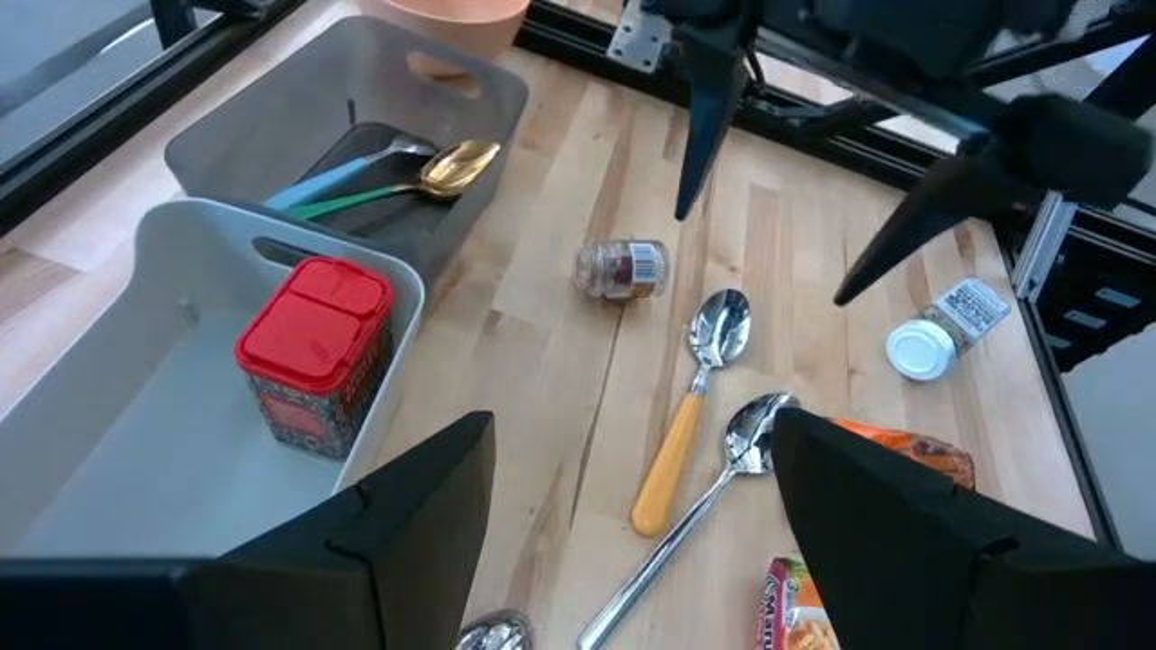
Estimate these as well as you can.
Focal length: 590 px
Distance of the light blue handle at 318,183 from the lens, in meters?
That's 0.395 m.
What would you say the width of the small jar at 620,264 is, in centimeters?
3.9 cm
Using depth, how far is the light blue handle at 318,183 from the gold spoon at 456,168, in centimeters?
approx 9.4 cm
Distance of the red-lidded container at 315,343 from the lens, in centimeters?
24.9 cm.
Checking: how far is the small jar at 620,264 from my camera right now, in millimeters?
394 mm, roughly.
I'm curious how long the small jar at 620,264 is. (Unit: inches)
around 2.6 in
